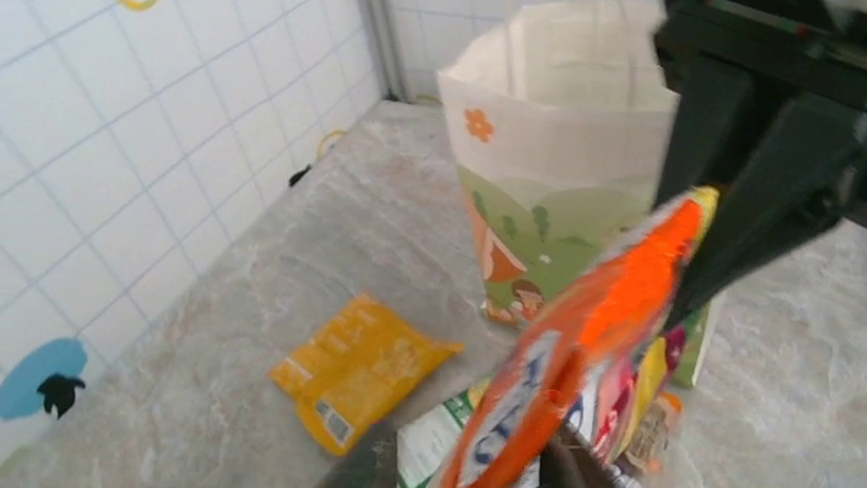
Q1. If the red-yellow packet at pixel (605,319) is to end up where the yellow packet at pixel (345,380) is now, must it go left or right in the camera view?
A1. Left

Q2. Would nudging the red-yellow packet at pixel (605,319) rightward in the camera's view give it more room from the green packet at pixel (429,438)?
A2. Yes

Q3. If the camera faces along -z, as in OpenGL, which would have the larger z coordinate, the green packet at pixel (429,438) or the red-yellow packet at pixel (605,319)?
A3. The red-yellow packet

